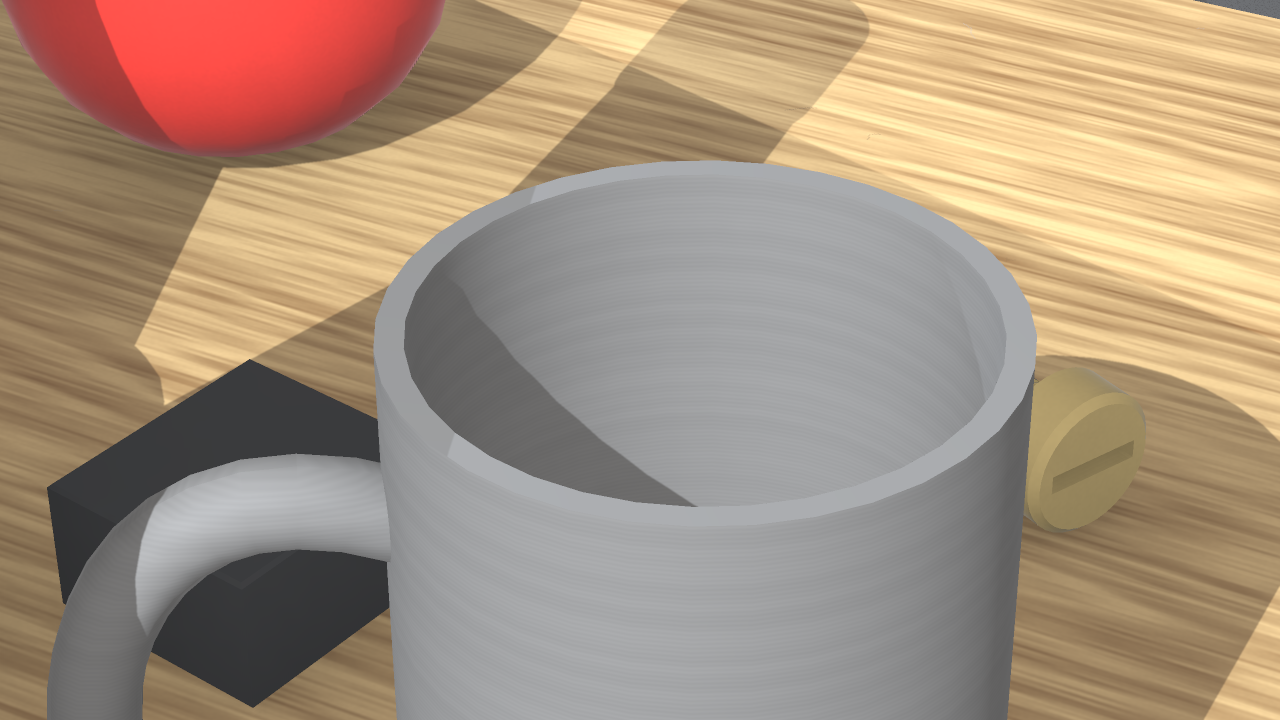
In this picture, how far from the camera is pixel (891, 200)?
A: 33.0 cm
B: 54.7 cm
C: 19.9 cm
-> A
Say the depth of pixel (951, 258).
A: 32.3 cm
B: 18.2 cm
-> A
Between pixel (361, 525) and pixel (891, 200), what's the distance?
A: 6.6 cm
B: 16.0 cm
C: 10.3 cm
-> A
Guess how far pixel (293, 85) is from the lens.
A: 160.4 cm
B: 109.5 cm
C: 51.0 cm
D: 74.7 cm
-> C
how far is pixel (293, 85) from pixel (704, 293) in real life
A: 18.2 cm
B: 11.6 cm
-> A
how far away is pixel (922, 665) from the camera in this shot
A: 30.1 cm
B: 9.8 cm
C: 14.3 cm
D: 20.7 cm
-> A
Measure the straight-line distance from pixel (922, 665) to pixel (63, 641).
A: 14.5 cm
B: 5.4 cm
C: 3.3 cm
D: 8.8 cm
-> D
